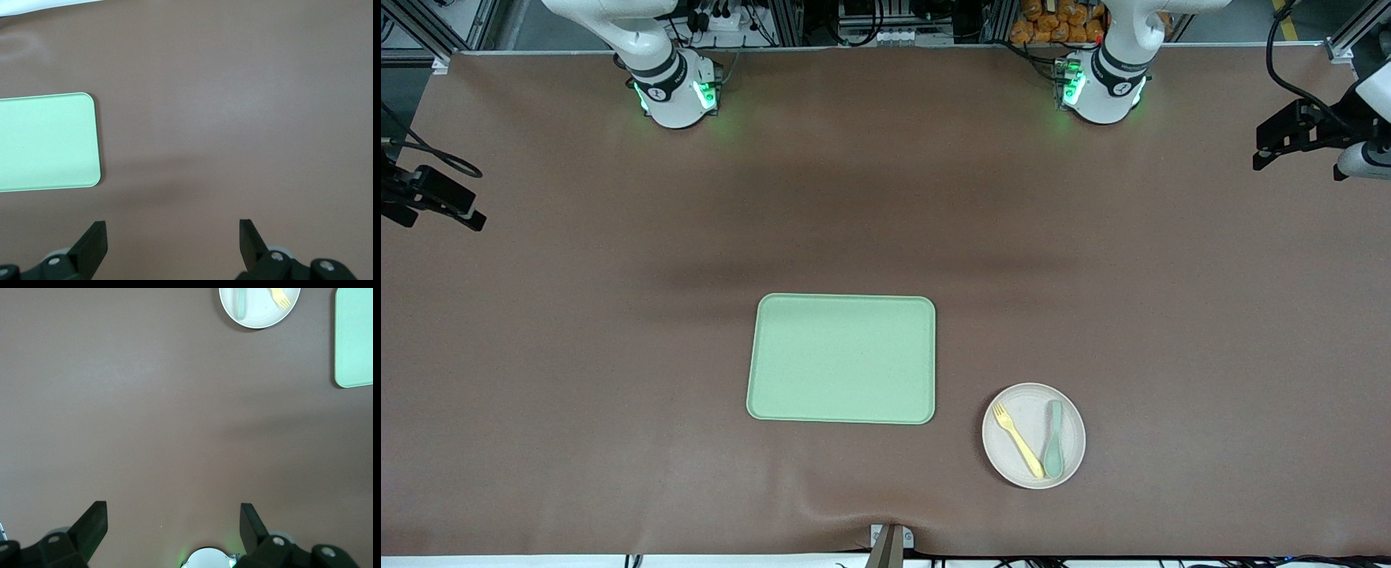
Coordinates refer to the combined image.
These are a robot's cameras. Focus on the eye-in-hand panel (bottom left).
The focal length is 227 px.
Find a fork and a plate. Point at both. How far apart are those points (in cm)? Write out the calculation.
Fork: at (281, 296), depth ≈ 56.8 cm
Plate: at (259, 317), depth ≈ 58.2 cm
Gap in the image plane ≈ 6.8 cm
Depth gap = 58.2 - 56.8 = 1.4 cm
Distance = sqrt(gap in the image plane^2 + depth gap^2) = sqrt(6.8^2 + 1.4^2) = 6.9 cm
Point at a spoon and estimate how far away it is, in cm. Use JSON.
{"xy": [241, 303], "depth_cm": 57.2}
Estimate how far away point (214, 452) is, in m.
0.667
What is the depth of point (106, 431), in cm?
66.2
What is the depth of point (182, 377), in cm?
62.3
